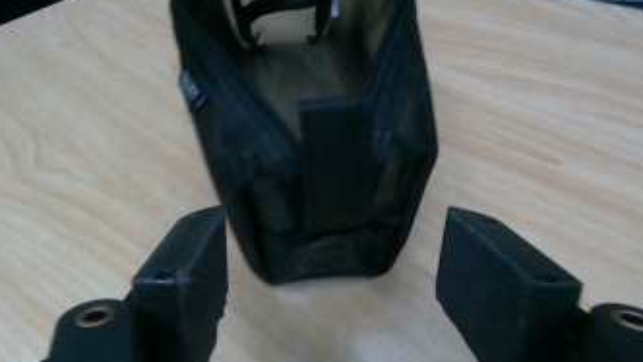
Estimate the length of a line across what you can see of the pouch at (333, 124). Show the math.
Actual size ~ 7.4 cm
Endpoints: (199, 141), (432, 112)
Size in the image = sqrt((432 - 199)**2 + (141 - 112)**2) = 235 px
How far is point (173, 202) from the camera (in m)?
0.204
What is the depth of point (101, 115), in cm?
25.5
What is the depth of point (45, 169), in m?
0.225
